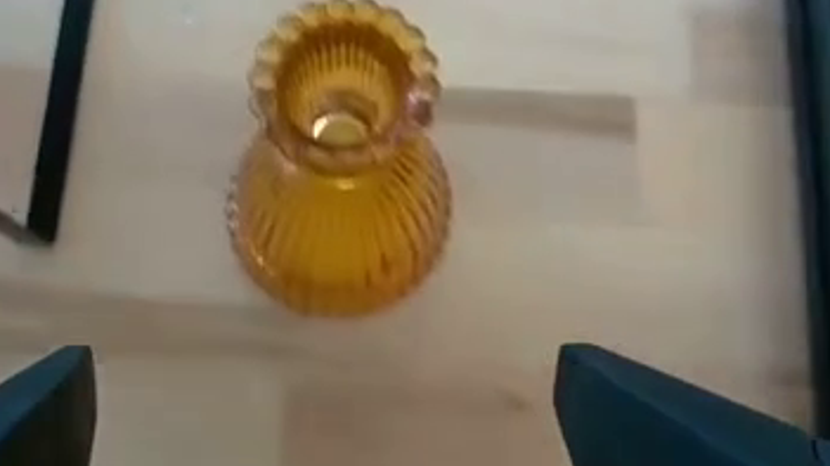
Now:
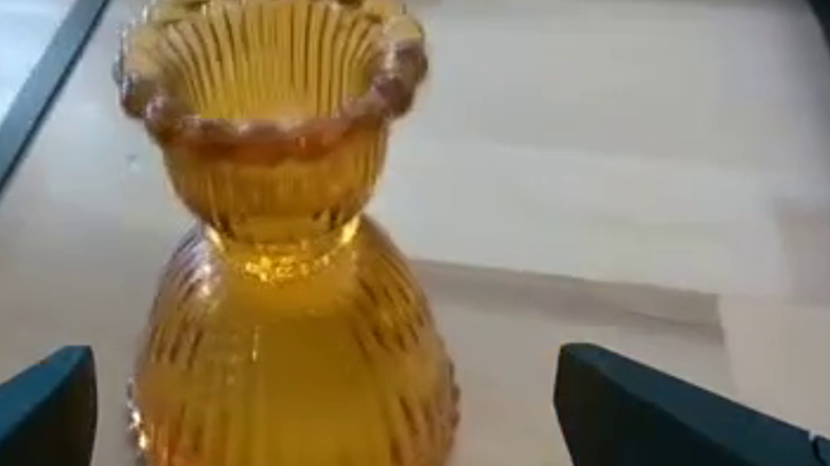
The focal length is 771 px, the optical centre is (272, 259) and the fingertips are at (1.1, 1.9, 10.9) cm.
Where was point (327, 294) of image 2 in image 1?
[378, 182]
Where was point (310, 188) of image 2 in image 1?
[367, 161]
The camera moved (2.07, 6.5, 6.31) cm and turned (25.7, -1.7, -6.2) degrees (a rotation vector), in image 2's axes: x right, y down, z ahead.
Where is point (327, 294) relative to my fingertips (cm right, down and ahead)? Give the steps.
Match in image 1: (378, 182)
Lens distortion: small
With the camera's turn undone = (378, 182) rotated by (-25.7, 1.7, 6.2) degrees = (398, 554)
Parallax in y = 554 - 294 = 260 px
Pixels from centre = 554 - 259 = 295 px
Depth = (focal length * move down - pixels from centre * move ahead) / parallax = (771 * 6.5 - 295 * 6.31) / 260 = (5011.5 - 1861.45) / 260 = 3150.05 / 260 = 12.1 cm
Right of the camera = (x - centre x) * depth / focal length = (327 - 272) * 12.1 / 771 = 0.9 cm
Down from the camera = (y - centre y) * depth / focal length = (294 - 259) * 12.1 / 771 = 0.5 cm
Offset = (right, down, depth) - fingertips = (0.9, 0.5, 12.1) - (1.1, 1.9, 10.9) = (-0.2, -1.4, 1.2) cm
Between the fingers? no
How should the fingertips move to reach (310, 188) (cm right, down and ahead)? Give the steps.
Match in image 1: (367, 161)
Lens distortion: small
With the camera's turn undone = (367, 161) rotated by (-25.7, 1.7, 6.2) degrees = (387, 529)
Parallax in y = 529 - 188 = 341 px
Pixels from centre = 529 - 259 = 270 px
Depth = (focal length * move down - pixels from centre * move ahead) / parallax = (771 * 6.5 - 270 * 6.31) / 341 = (5011.5 - 1703.7) / 341 = 3307.8 / 341 = 9.7 cm
Right of the camera = (x - centre x) * depth / focal length = (310 - 272) * 9.7 / 771 = 0.5 cm
Down from the camera = (y - centre y) * depth / focal length = (188 - 259) * 9.7 / 771 = -0.9 cm
Offset = (right, down, depth) - fingertips = (0.5, -0.9, 9.7) - (1.1, 1.9, 10.9) = (-0.6, -2.8, -1.2) cm
Between the fingers? no
